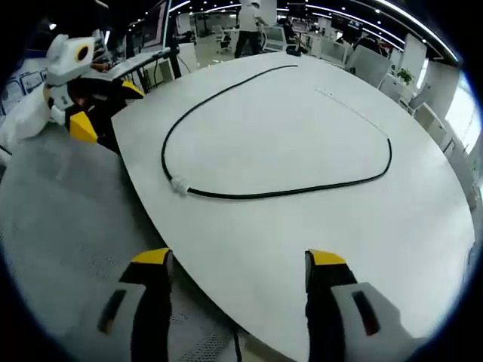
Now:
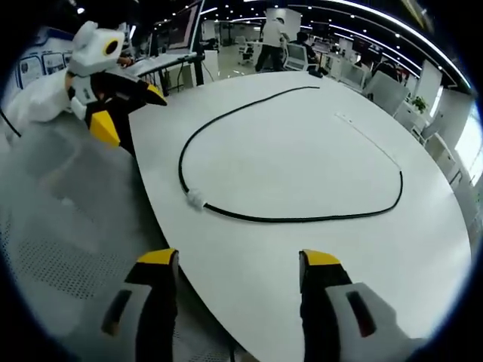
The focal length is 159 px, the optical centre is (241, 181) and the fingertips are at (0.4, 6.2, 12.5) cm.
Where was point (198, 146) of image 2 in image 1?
[180, 135]
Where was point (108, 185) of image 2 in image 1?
[98, 186]
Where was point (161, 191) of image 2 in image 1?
[147, 183]
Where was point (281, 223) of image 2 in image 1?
[264, 198]
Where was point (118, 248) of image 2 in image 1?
[115, 245]
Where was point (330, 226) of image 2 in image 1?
[317, 197]
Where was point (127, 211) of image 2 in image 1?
[121, 211]
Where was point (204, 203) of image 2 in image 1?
[187, 188]
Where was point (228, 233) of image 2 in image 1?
[213, 214]
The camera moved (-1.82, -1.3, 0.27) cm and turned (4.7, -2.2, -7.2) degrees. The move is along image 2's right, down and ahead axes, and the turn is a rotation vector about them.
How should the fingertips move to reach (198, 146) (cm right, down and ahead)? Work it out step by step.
Match in image 1: (180, 135)
Lens distortion: small
Corrected for the turn = (180, 135) rotated by (-4.7, 2.2, 7.2) degrees = (193, 143)
Parallax in x = 193 - 198 = -5 px, too small to triangulate
Estimated depth ≈ 31.4 cm
Right of the camera ≈ -9.0 cm
Down from the camera ≈ -7.3 cm
Offset = (right, down, depth) - fingertips = (-9.0, -7.3, 31.4) - (0.4, 6.2, 12.5) = (-9.4, -13.5, 18.9) cm
Would the fingertips close on that exact spot? no
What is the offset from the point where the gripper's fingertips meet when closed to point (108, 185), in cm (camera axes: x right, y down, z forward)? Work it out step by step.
Match in image 1: (98, 186)
Lens distortion: too large to triangulate
Estimated depth ≈ 19.8 cm
Right of the camera ≈ -22.5 cm
Down from the camera ≈ 0.5 cm
Offset = (right, down, depth) - fingertips = (-22.5, 0.5, 19.8) - (0.4, 6.2, 12.5) = (-22.9, -5.7, 7.3) cm
Would the fingertips close on that exact spot? no
